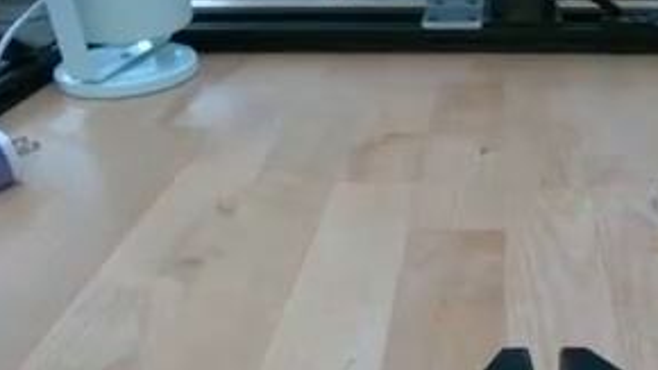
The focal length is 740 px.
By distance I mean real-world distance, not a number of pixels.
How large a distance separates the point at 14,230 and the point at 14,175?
0.055 m

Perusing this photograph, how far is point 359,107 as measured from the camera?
20.30 inches

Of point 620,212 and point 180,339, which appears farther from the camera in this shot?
point 620,212

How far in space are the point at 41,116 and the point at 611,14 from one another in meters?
0.442

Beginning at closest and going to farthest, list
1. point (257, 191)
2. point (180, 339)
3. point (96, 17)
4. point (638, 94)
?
point (180, 339), point (257, 191), point (638, 94), point (96, 17)

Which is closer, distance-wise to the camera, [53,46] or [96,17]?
[96,17]

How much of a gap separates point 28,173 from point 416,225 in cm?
23.7

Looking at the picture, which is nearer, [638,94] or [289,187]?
[289,187]

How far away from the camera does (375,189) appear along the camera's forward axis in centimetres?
40.8

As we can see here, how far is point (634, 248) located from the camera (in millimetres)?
330

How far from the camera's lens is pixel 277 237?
37.4 cm

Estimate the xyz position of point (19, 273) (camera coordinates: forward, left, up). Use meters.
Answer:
(0.368, 0.140, -0.042)

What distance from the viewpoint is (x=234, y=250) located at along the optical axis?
0.367 metres

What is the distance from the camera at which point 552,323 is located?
0.288 m

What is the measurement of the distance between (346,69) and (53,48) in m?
0.220

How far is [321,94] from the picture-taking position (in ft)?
1.782

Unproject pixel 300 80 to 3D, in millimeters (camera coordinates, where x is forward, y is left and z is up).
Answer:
(571, 18, 77)

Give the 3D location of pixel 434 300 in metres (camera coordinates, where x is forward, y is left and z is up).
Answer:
(0.312, -0.046, -0.050)

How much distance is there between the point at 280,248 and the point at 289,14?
0.348 metres

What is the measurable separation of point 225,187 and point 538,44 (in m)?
0.301

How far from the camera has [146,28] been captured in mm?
567

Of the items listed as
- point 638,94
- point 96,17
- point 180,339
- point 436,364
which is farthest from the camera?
point 96,17

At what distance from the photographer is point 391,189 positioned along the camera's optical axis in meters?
0.406
